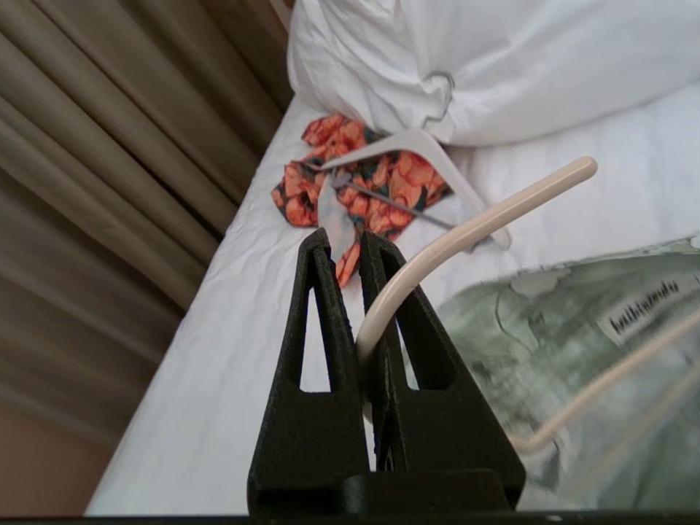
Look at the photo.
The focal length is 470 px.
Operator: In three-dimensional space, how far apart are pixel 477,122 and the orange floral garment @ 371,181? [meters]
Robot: Just about 0.217 meters.
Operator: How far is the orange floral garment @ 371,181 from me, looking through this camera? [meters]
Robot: It's roughly 0.881 meters from the lens.
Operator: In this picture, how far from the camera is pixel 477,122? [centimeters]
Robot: The depth is 75.3 centimeters.
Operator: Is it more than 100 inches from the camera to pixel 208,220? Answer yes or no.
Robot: No
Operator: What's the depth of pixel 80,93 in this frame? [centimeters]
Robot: 133.7 centimeters or so.
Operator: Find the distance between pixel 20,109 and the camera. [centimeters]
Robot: It's roughly 123.3 centimeters from the lens.
